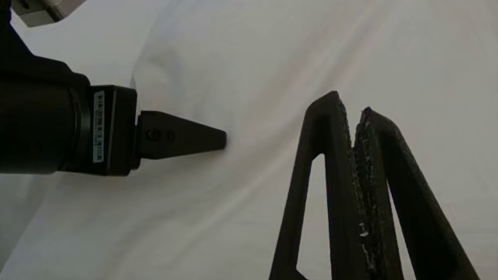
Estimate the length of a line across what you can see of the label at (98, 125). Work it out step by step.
Real size ~ 3.9 cm
Edges: (98, 91), (98, 162)
Size in pixels = 162 - 91 = 71 px
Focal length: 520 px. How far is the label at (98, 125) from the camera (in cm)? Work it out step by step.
Depth = focal length * real size / size in pixels = 520 * 3.9 / 71 = 28.6 cm
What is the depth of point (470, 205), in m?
0.358
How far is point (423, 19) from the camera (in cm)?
44.8
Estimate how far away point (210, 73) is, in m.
0.366
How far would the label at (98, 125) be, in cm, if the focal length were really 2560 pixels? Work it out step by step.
Depth = focal length * real size / size in pixels = 2560 * 3.9 / 71 = 140.6 cm
